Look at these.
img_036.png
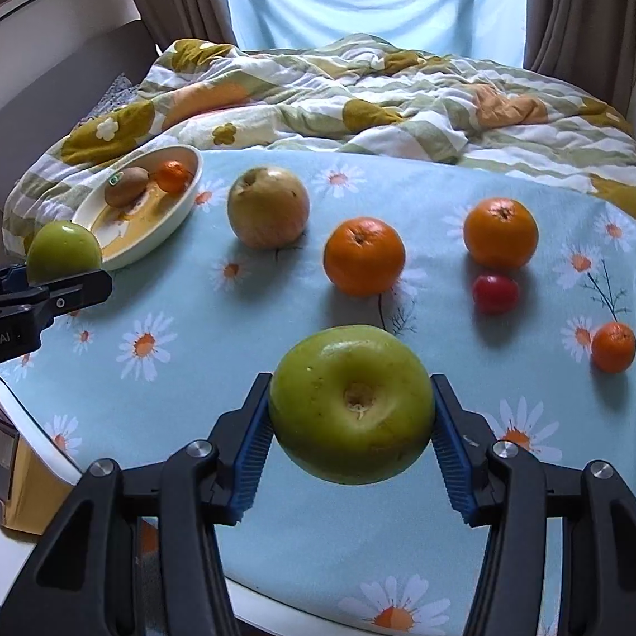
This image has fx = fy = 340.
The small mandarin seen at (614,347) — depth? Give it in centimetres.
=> It's about 17.8 centimetres away.
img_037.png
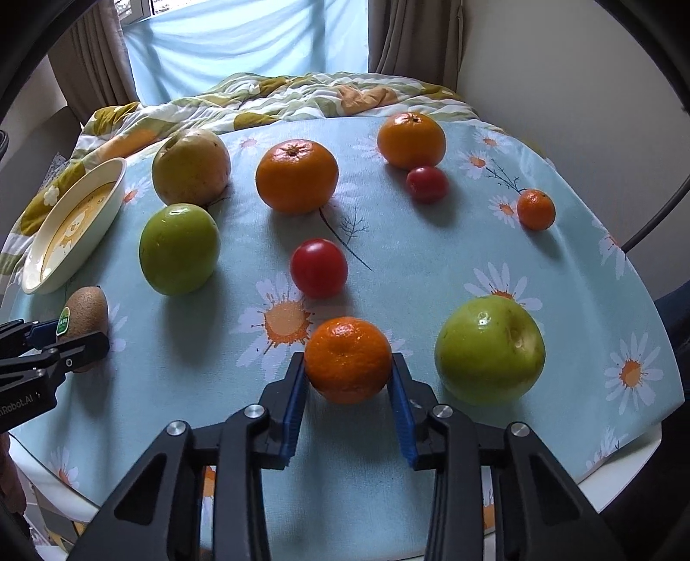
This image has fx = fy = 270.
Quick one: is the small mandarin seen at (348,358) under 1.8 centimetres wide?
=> Nope.
